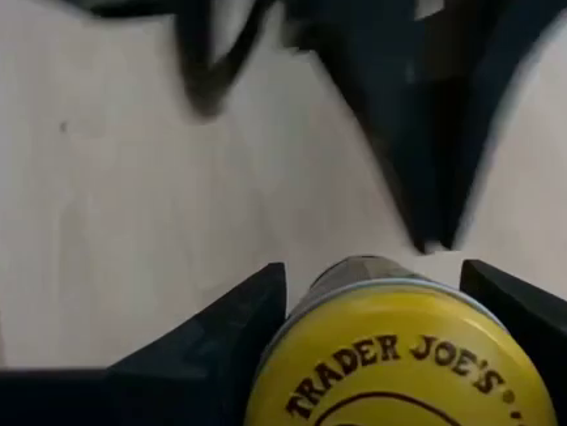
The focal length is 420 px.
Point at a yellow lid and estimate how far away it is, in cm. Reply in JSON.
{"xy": [396, 387], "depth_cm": 6.0}
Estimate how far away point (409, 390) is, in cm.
6.0
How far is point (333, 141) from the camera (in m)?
0.243
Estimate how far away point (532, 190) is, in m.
0.242
